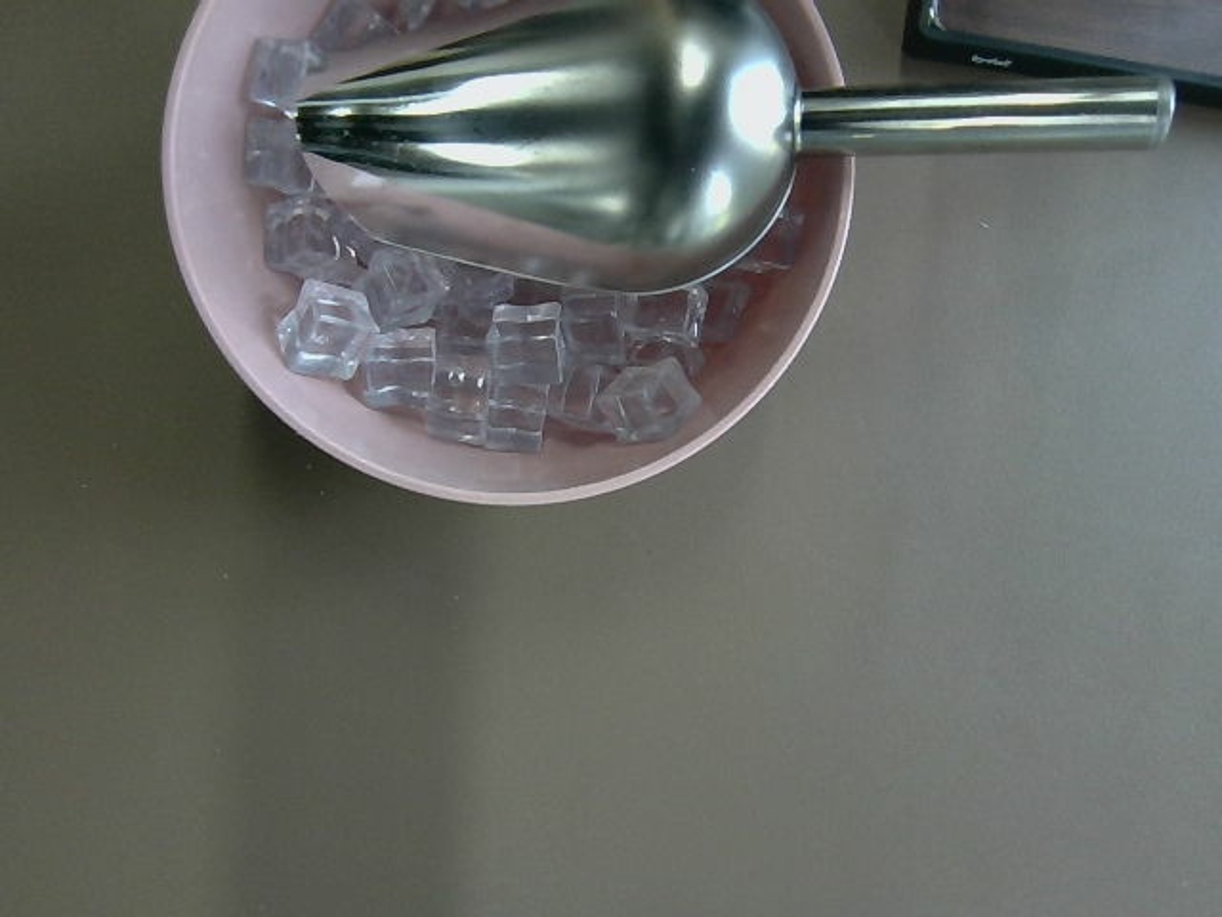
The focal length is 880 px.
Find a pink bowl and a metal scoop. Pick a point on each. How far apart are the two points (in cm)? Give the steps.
Pink bowl: pixel (214, 211), depth ≈ 27.0 cm
Metal scoop: pixel (608, 144), depth ≈ 24.2 cm
Offset in the image plane ≈ 12.1 cm
Depth offset = 27.0 - 24.2 = 2.8 cm
Distance = sqrt(offset in the image plane^2 + depth offset^2) = sqrt(12.1^2 + 2.8^2) = 12.4 cm
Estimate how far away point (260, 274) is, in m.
0.29
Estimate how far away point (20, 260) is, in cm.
34.2
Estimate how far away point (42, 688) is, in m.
0.34
